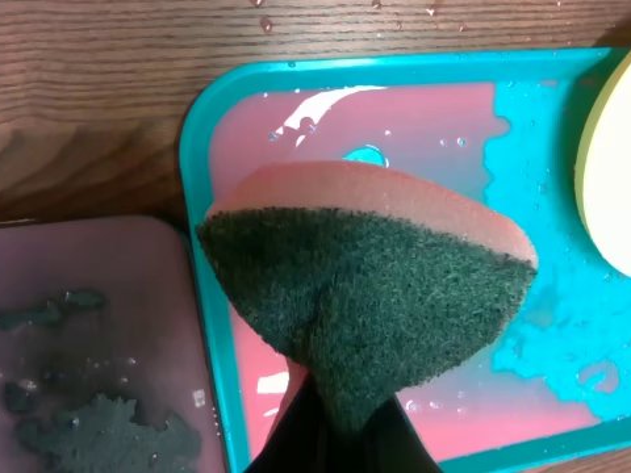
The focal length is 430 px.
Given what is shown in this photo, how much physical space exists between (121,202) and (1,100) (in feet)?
0.236

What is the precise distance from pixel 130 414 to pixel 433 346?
25.9 cm

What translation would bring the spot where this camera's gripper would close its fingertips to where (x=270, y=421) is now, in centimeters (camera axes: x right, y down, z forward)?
(-3.6, 9.1, 19.6)

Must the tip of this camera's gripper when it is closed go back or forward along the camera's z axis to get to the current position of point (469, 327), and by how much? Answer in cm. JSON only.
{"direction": "back", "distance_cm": 2.2}

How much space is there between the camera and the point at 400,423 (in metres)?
0.066

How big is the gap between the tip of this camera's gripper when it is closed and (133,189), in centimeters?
18.7

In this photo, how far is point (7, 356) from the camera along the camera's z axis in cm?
25.2

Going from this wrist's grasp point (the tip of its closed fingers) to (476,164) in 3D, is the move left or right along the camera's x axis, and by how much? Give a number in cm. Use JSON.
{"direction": "right", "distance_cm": 9.6}

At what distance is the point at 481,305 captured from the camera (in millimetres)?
72

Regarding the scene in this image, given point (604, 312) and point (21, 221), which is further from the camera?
point (604, 312)

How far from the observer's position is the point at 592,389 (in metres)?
0.328

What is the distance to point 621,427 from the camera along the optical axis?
13.38 inches

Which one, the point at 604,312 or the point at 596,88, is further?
the point at 604,312

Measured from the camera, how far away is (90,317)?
252 millimetres

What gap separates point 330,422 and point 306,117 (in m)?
0.193

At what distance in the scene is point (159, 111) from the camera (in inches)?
9.06

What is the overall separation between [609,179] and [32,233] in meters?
0.346

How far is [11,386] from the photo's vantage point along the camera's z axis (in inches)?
10.13

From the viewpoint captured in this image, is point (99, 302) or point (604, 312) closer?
point (99, 302)

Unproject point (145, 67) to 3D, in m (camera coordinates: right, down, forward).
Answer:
(-0.087, -0.086, 0.223)

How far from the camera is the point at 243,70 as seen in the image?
21.5 cm

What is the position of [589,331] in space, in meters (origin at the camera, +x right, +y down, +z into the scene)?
(0.210, 0.073, 0.311)

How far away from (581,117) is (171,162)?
9.95 inches

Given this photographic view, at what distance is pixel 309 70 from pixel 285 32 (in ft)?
0.091

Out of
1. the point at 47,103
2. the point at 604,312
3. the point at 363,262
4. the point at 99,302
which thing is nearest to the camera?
the point at 363,262

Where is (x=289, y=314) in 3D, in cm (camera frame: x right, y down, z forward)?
(-0.4, 1.3, 7.3)

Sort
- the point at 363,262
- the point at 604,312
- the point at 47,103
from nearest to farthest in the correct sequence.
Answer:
the point at 363,262
the point at 47,103
the point at 604,312
